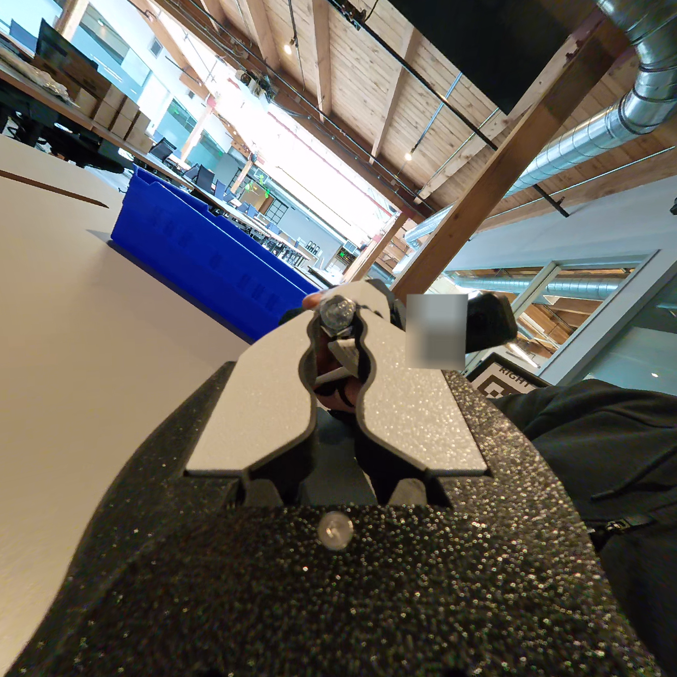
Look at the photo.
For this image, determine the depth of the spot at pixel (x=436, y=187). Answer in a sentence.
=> The depth of the spot at pixel (x=436, y=187) is 494.2 cm.
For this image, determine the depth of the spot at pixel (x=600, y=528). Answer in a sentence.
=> The depth of the spot at pixel (x=600, y=528) is 24.2 cm.
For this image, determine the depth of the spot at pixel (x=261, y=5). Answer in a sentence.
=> The depth of the spot at pixel (x=261, y=5) is 416.8 cm.
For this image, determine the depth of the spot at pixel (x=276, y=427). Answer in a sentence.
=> The depth of the spot at pixel (x=276, y=427) is 7.3 cm.
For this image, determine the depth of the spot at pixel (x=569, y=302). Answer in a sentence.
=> The depth of the spot at pixel (x=569, y=302) is 385.6 cm.
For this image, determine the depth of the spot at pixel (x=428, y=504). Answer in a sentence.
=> The depth of the spot at pixel (x=428, y=504) is 6.4 cm.
